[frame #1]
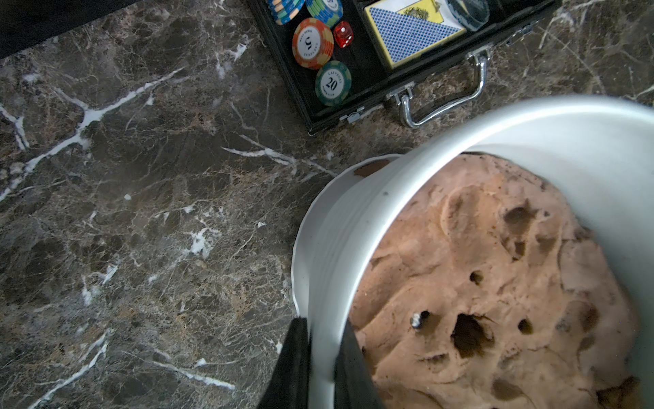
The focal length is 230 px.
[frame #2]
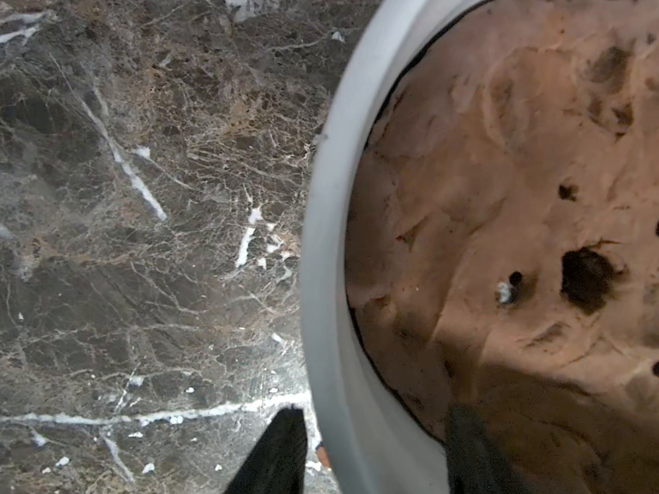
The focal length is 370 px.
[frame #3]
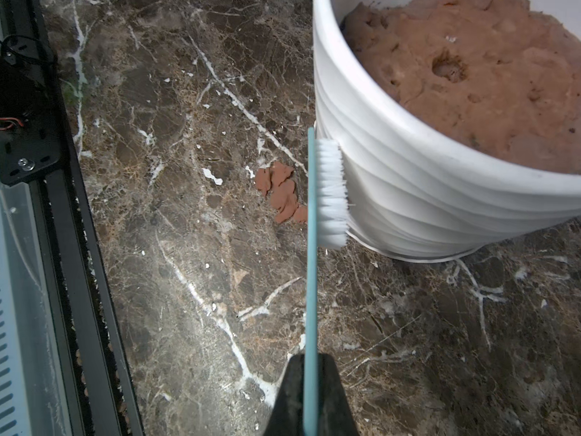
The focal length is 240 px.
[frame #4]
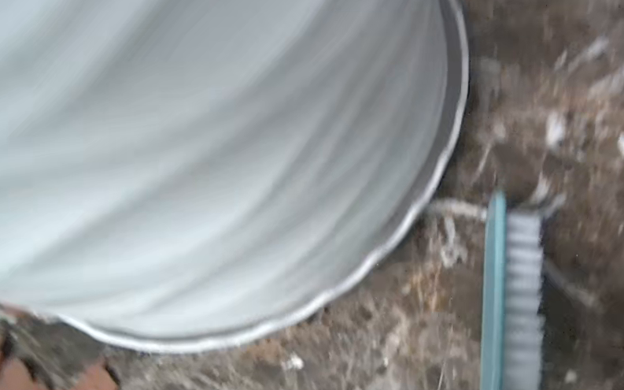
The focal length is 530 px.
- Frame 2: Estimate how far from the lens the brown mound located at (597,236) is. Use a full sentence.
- Along the camera's viewing axis, the brown mound located at (597,236) is 11.0 centimeters out.
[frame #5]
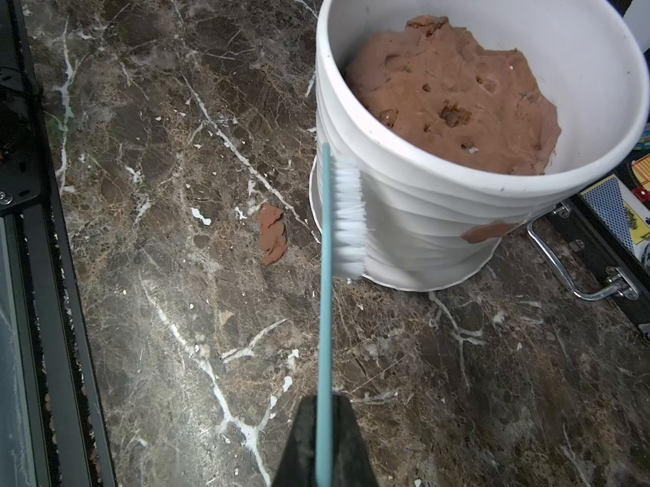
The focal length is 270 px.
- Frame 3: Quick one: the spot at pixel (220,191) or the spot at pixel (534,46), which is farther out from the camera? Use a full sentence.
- For the spot at pixel (534,46) versus the spot at pixel (220,191), the deeper object is the spot at pixel (220,191).
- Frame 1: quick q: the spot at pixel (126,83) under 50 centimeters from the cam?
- yes
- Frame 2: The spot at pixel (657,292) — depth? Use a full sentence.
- The spot at pixel (657,292) sits 11.1 centimeters from the camera.
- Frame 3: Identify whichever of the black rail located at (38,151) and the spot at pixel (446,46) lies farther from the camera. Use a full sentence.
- Between the black rail located at (38,151) and the spot at pixel (446,46), the greater distance from the camera belongs to the black rail located at (38,151).
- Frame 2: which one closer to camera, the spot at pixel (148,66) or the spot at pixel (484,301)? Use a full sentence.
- Between the spot at pixel (484,301) and the spot at pixel (148,66), the nearer to the camera turns out to be the spot at pixel (484,301).
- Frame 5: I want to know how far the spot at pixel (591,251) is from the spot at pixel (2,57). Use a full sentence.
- Going straight from the spot at pixel (591,251) to the spot at pixel (2,57) covers 78.3 centimeters.
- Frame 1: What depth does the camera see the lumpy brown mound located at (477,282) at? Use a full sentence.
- The distance between the lens and the lumpy brown mound located at (477,282) is 12.6 centimeters.
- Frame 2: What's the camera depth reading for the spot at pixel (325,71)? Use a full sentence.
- The range from the camera to the spot at pixel (325,71) is 23.4 centimeters.
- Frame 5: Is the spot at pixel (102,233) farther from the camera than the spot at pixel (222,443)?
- yes
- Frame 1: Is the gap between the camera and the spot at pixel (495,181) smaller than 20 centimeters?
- yes
